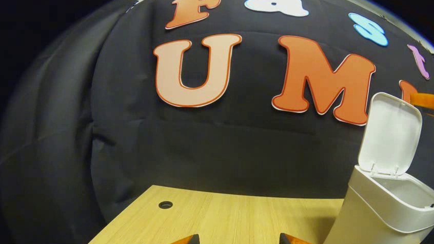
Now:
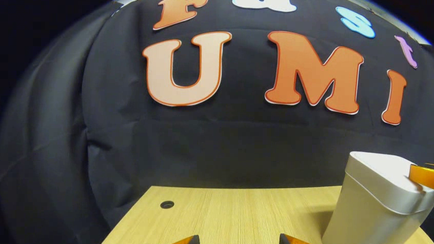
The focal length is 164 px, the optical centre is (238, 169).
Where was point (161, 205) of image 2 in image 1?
[159, 204]
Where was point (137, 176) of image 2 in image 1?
[138, 174]
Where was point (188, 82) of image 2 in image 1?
[196, 83]
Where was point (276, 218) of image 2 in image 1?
[274, 227]
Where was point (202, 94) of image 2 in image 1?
[209, 96]
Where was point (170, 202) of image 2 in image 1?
[169, 203]
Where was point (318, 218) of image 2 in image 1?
[317, 230]
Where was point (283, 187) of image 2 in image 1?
[285, 196]
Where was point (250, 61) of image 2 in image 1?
[259, 66]
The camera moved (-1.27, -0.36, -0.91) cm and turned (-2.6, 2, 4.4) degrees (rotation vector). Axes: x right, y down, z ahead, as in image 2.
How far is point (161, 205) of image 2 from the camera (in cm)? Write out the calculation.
Same point in image 1: (159, 204)
Lens distortion: too large to triangulate
Depth ≈ 59.8 cm
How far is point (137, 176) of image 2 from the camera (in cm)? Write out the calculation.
Same point in image 1: (138, 174)
Lens distortion: too large to triangulate
Depth ≈ 59.3 cm
